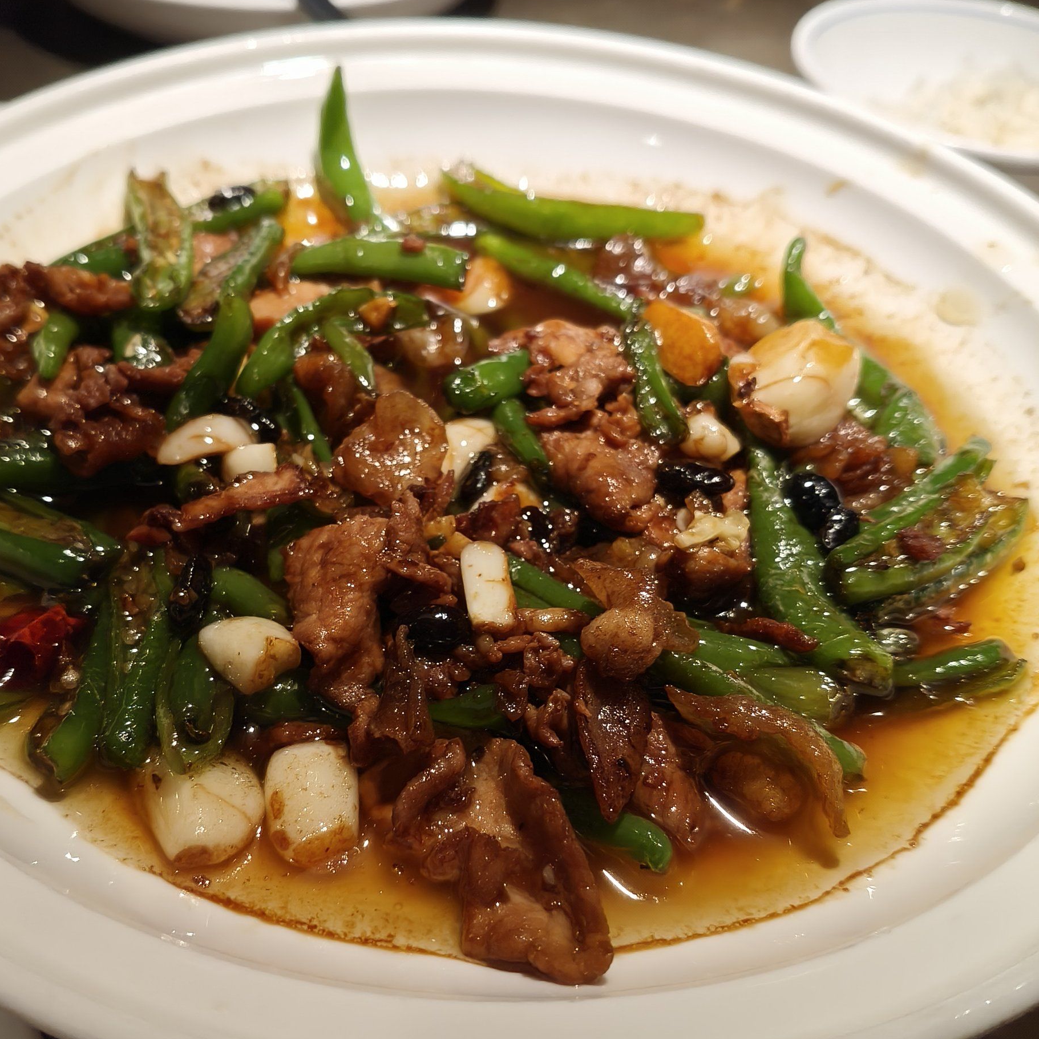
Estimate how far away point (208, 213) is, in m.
0.28
